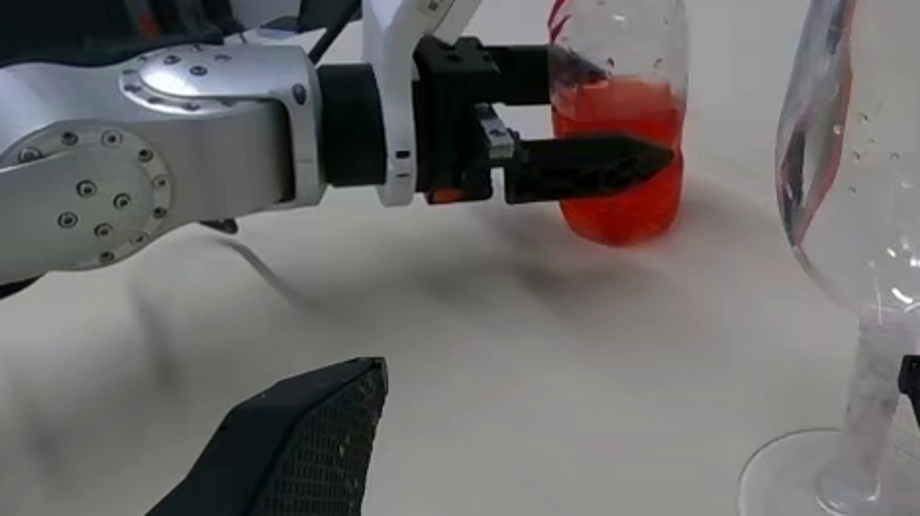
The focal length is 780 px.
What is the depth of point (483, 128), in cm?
30.2
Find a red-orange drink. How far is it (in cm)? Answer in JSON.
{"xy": [644, 110], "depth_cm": 33.1}
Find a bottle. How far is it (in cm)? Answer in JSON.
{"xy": [618, 18], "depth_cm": 31.2}
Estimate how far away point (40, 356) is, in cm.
33.6
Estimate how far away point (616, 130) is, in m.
0.33
